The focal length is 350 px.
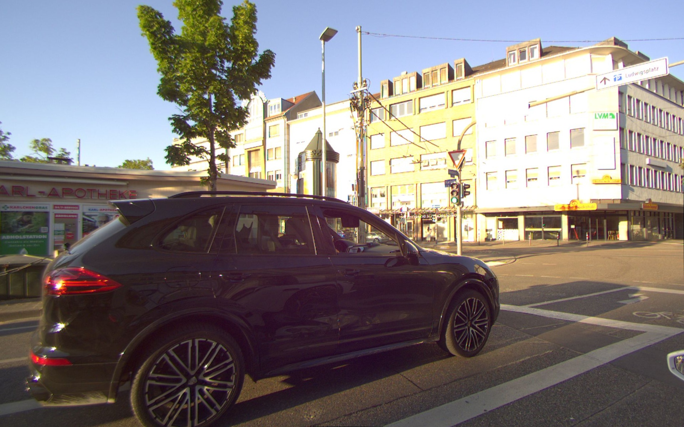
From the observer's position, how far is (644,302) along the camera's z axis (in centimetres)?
646

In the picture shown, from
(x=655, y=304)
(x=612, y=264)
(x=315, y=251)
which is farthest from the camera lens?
(x=612, y=264)

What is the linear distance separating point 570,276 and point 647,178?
3448 cm

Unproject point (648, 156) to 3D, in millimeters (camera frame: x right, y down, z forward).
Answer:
(29894, -5682, 34503)

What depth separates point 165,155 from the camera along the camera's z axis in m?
9.42

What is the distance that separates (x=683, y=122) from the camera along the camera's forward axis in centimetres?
4035

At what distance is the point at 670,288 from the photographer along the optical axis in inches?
309

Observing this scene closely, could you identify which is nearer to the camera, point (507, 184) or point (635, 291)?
point (635, 291)

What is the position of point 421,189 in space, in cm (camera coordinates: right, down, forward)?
(873, -289, 3957)

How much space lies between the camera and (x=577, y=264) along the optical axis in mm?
12108

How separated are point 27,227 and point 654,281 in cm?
2161

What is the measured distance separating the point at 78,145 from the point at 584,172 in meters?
49.6

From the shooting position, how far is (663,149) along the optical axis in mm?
37099

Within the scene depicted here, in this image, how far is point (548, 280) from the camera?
8908 mm

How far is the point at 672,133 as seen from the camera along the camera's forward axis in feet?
125

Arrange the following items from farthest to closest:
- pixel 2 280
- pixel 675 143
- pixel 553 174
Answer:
pixel 675 143 → pixel 553 174 → pixel 2 280

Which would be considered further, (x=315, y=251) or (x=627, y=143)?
(x=627, y=143)

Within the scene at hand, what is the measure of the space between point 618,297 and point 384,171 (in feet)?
117

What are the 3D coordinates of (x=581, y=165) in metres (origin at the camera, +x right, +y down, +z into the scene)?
(20.94, -4.27, 31.05)

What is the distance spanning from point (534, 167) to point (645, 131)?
12100 mm

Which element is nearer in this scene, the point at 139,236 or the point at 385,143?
the point at 139,236

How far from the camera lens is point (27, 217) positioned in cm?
1462

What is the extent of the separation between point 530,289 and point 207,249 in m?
7.39
